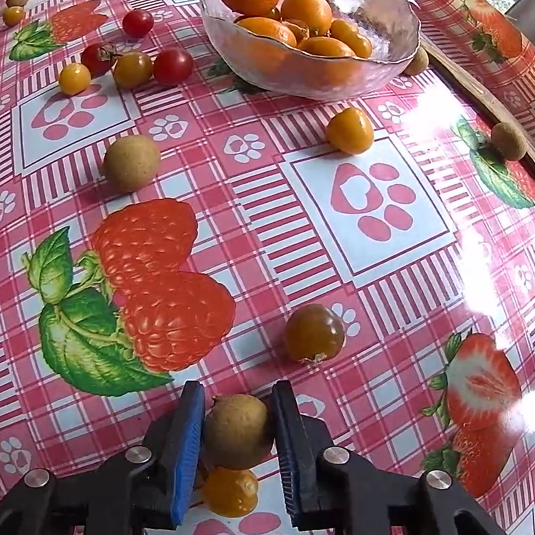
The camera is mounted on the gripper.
| sensor-to-brown round fruit near (315, 331) distance | 11.7 centimeters |
| true width of the brown round fruit near (315, 331) | 2.2 centimeters |
| depth of the orange-yellow fruit near (257, 24) | 13.1 centimeters |
